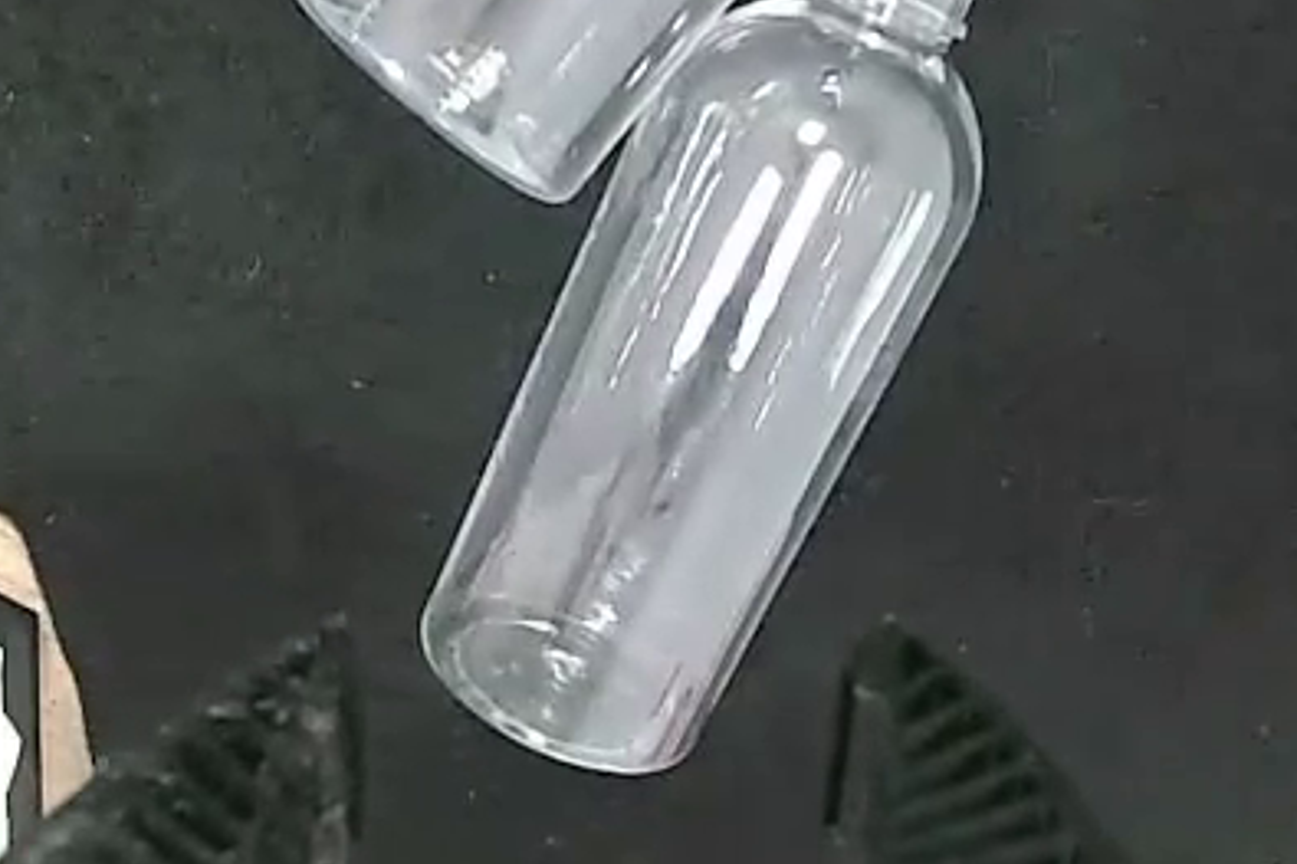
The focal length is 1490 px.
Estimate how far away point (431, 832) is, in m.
0.243
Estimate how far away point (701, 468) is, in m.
0.181
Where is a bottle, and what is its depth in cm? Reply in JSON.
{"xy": [783, 221], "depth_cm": 17.0}
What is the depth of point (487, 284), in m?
0.206
